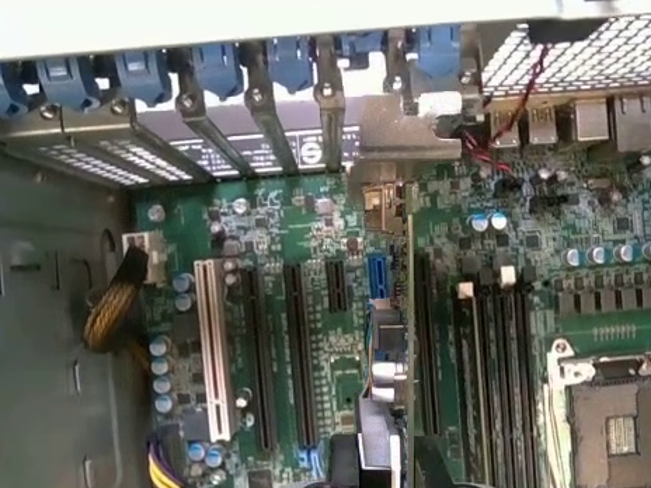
Q1. Which is farther out, point <146, 373> or point <157, 69>?
A1. point <146, 373>

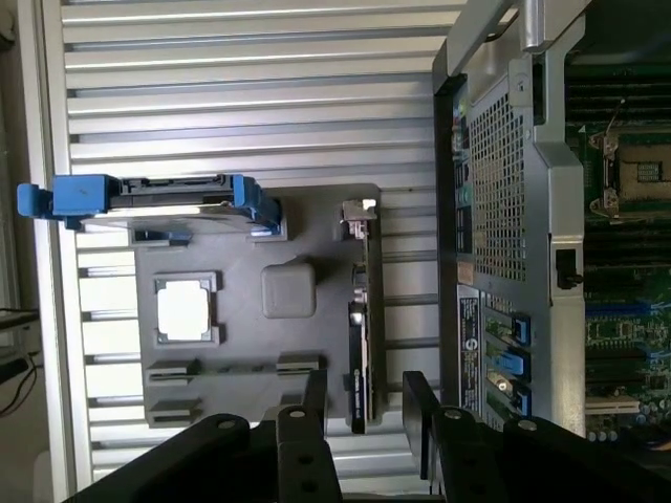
Q2. Which is farther out, point <127, 296> or point <579, 397>?
A2. point <127, 296>

